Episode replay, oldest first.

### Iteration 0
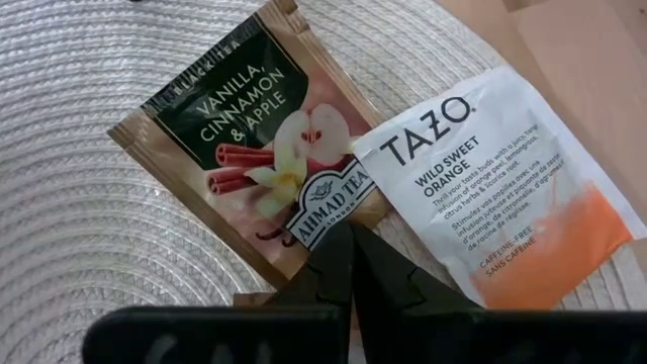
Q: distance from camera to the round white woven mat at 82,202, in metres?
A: The round white woven mat at 82,202 has a depth from the camera of 0.092 m.
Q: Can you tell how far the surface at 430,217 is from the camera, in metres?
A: The camera sees the surface at 430,217 at a depth of 0.092 m.

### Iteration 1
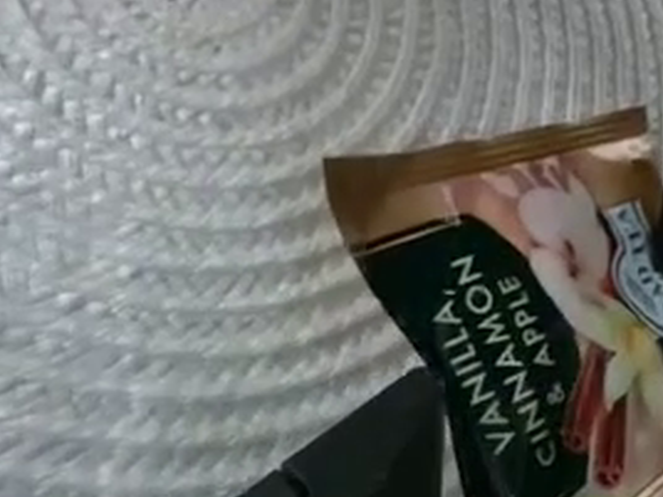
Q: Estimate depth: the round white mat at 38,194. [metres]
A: The camera sees the round white mat at 38,194 at a depth of 0.110 m.
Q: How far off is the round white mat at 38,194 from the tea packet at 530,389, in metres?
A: The estimated distance from the round white mat at 38,194 to the tea packet at 530,389 is 0.074 m.
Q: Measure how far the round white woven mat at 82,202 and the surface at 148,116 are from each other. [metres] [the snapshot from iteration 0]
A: distance from the round white woven mat at 82,202 to the surface at 148,116 is roughly 0.033 m
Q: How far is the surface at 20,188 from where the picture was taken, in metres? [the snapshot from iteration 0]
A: The z-distance from the camera to the surface at 20,188 is 0.091 m.
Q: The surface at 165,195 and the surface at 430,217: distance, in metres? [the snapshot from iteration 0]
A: In the real scene, the surface at 165,195 and the surface at 430,217 are separated by 0.076 m, point to point.
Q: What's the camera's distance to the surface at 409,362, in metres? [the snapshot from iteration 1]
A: The surface at 409,362 appears at a camera distance of 0.119 m.
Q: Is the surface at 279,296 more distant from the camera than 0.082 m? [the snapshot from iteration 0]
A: No.
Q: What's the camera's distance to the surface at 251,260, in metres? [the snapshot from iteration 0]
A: The distance from the camera to the surface at 251,260 is 0.087 m.
